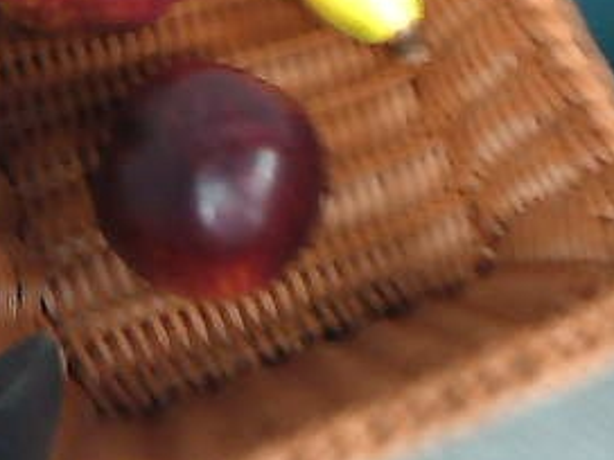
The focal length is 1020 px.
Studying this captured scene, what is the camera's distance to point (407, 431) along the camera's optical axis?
9.79 inches

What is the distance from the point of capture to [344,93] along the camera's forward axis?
1.076ft

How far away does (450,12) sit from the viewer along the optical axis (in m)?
0.31

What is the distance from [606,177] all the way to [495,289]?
0.05 m

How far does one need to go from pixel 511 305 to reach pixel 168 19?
5.54 inches

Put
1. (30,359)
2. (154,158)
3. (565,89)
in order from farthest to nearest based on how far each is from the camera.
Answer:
(565,89)
(154,158)
(30,359)

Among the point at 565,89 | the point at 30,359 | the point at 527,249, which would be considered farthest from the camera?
the point at 527,249

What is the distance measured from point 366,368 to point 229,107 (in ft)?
0.26

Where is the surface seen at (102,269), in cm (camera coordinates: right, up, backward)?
(-5.8, -1.1, -30.2)

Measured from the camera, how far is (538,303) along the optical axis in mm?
278

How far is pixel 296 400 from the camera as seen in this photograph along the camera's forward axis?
0.886 feet

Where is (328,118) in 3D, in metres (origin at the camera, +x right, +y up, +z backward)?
(0.007, 0.036, -0.326)

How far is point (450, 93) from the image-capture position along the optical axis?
12.56 inches

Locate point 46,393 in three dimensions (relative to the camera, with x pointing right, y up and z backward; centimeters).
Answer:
(-3.0, -1.8, -12.4)

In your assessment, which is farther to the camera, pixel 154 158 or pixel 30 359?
pixel 154 158

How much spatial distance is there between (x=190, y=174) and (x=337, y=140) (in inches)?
3.30

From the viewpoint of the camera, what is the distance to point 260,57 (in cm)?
32.8

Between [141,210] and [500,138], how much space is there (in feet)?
0.38

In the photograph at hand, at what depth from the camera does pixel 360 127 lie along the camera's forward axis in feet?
1.07

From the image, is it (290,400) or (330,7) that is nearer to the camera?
(290,400)

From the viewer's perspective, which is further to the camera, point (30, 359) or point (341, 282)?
point (341, 282)

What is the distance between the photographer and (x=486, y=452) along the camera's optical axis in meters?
0.31

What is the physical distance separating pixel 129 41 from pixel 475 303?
0.440ft
